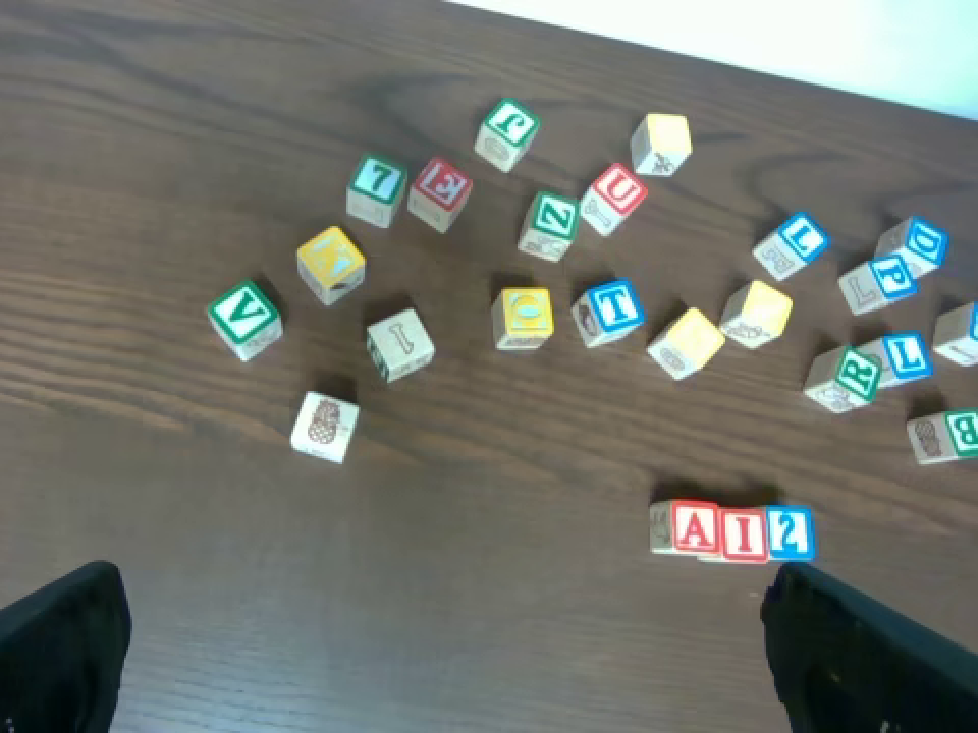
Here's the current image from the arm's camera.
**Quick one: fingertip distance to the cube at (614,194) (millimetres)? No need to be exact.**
Roughly 388 mm

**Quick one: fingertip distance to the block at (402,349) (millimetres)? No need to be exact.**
Roughly 291 mm

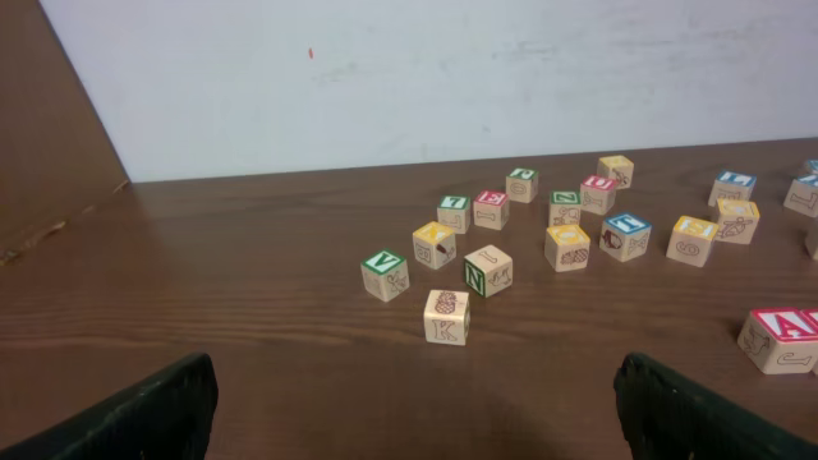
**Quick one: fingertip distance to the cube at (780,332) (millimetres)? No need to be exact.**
Roughly 284 mm

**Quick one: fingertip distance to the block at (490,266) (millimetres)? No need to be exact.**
Roughly 256 mm

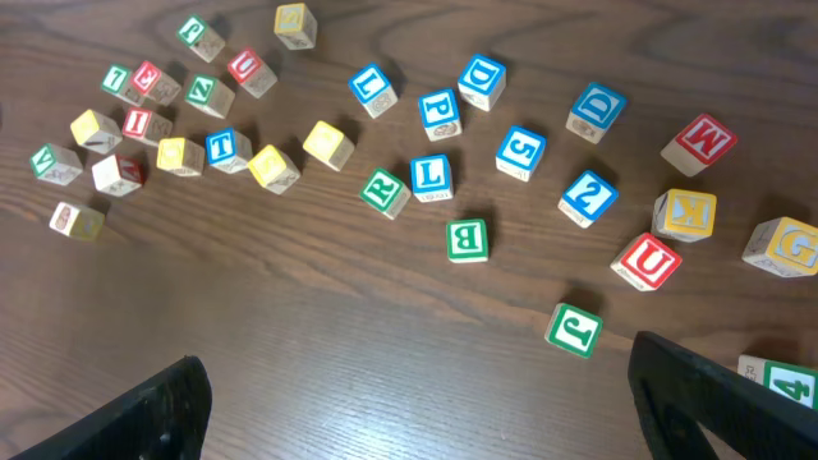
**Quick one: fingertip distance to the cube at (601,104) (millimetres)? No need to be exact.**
Roughly 299 mm

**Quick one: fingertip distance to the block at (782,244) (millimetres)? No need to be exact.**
Roughly 310 mm

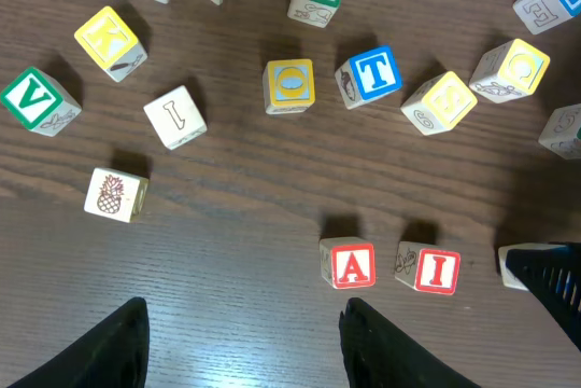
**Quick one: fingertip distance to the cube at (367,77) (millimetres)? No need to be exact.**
Roughly 195 mm

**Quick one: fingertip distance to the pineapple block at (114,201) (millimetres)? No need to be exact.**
Roughly 156 mm

